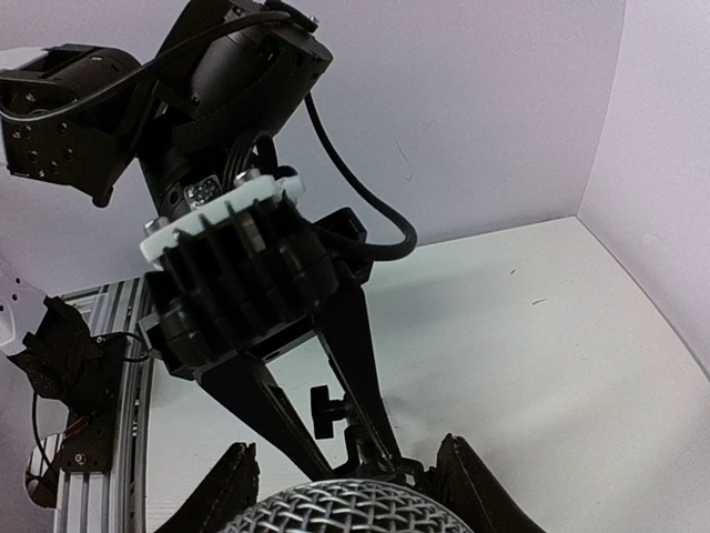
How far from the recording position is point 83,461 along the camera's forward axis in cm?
31.7

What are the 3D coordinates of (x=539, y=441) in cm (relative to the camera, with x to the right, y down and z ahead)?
(20.1, 18.2, 33.6)

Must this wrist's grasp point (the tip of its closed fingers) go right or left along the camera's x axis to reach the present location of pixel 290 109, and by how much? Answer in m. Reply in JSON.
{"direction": "left", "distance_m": 0.025}

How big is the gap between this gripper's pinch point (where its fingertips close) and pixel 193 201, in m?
0.125

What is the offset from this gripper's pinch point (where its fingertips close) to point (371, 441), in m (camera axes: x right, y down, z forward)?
(0.011, 0.021, 0.055)

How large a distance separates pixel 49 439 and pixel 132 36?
48.1 cm

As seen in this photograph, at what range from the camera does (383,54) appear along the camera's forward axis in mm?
382

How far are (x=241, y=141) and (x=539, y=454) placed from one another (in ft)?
1.270

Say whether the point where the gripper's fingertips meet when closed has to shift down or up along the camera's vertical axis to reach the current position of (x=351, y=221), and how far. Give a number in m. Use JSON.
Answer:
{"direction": "up", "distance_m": 0.071}

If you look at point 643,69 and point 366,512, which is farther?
point 643,69

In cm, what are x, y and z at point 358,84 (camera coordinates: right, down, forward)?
(1.3, -20.8, 40.2)

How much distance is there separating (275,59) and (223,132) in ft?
0.132

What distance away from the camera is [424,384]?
15.91 inches

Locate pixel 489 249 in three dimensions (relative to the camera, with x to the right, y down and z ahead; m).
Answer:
(0.218, -0.028, 0.557)

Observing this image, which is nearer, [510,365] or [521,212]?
[510,365]

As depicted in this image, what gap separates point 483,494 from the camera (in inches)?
2.49

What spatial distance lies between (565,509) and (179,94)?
446 mm

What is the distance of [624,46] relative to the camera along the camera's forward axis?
0.399 meters

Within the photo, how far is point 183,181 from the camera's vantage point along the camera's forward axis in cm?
16.5

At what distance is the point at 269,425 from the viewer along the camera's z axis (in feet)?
0.439

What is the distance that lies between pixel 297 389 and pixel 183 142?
31.7cm

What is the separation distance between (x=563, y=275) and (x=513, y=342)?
15.9cm

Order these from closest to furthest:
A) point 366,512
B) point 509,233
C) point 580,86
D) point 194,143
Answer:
1. point 366,512
2. point 194,143
3. point 580,86
4. point 509,233

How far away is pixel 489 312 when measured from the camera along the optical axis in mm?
469

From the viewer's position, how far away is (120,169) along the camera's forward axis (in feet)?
0.525

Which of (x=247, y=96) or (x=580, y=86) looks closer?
(x=247, y=96)

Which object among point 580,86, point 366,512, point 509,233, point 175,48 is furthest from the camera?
point 509,233
